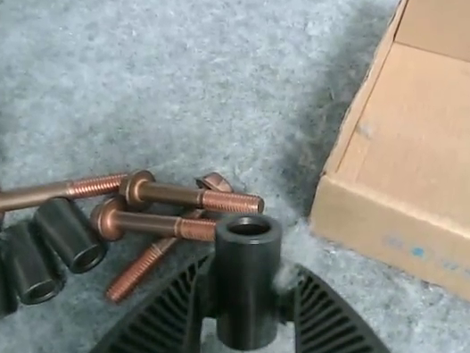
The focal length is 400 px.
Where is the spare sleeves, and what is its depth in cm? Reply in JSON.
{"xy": [67, 235], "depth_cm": 18.2}
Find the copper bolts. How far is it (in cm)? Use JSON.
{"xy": [171, 193], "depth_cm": 19.0}
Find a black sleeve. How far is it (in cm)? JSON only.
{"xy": [245, 243], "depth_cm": 11.0}
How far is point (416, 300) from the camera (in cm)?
18.0
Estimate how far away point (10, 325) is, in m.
0.177
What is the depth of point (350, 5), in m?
0.281
